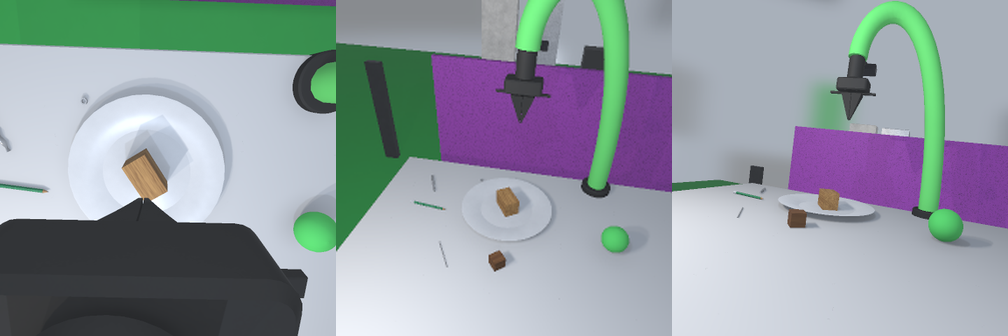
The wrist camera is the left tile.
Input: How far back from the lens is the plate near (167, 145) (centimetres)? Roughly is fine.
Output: 42 centimetres.
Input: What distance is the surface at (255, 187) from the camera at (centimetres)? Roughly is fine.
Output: 44 centimetres.
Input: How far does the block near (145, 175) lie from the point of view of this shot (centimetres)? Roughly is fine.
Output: 38 centimetres.
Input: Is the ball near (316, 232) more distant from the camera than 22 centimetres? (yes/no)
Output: Yes.
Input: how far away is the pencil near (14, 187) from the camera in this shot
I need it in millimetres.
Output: 431 millimetres.
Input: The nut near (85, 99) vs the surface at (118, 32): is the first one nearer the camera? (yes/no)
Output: Yes.
